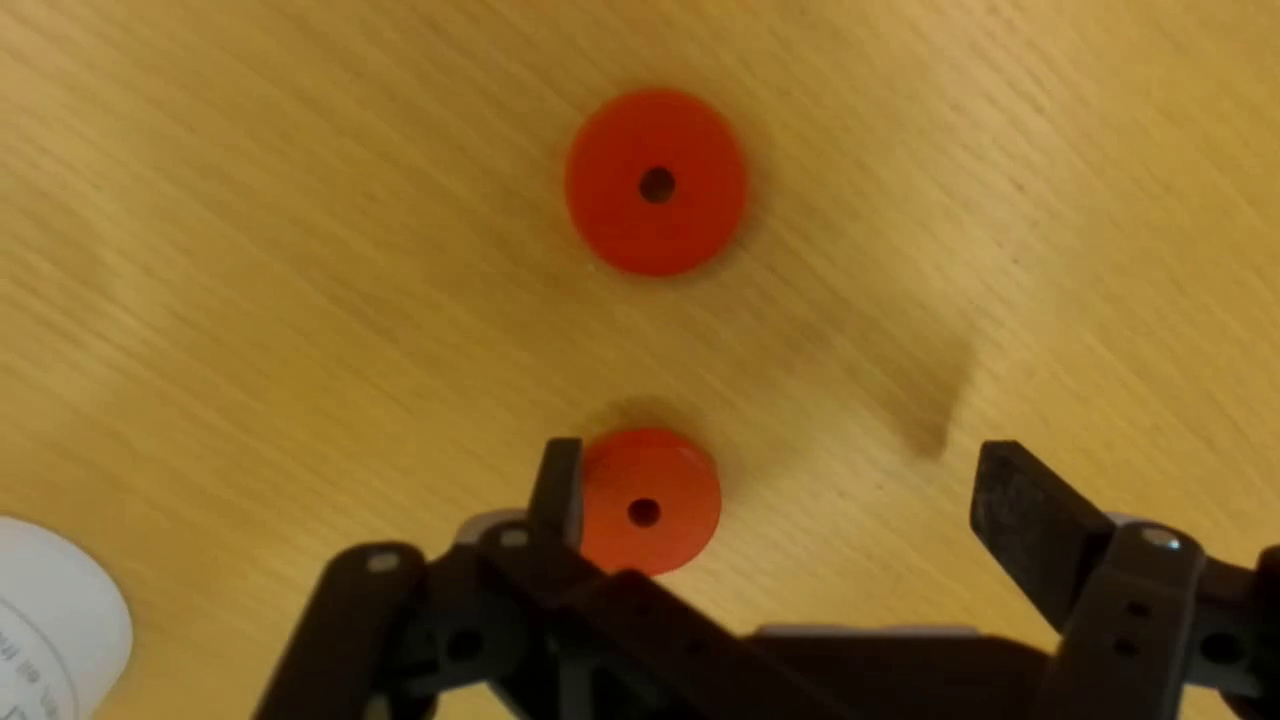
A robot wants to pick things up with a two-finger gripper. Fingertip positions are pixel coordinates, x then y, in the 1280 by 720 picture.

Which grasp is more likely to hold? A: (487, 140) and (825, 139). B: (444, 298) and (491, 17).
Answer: A

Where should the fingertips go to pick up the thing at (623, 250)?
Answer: [[520, 216], [794, 148]]

